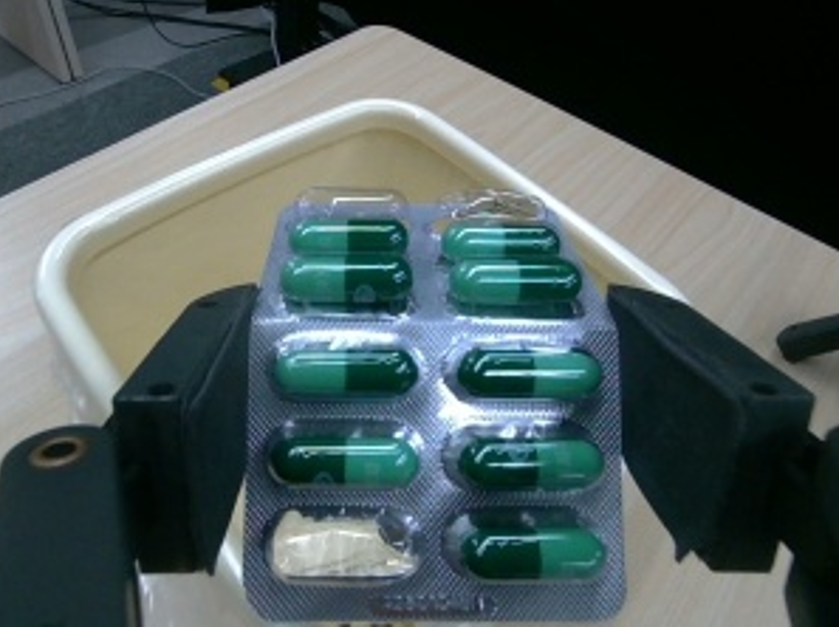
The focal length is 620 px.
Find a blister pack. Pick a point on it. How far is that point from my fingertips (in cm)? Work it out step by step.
Where the fingertips would meet: at (436, 329), depth ≈ 11.4 cm
Blister pack: at (436, 402), depth ≈ 8.4 cm
Forward = object depth − fingertip depth = 8.4 − 11.4 = -3.0 cm
Right of the fingertips ≈ -0.2 cm
Down from the fingertips ≈ 0.8 cm
Total distance = √(forward² + right² + down²) = √((-3.0)² + (-0.2)² + 0.8²) = 3.1 cm
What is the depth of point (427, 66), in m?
0.554
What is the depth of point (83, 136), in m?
1.455
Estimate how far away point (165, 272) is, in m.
0.219
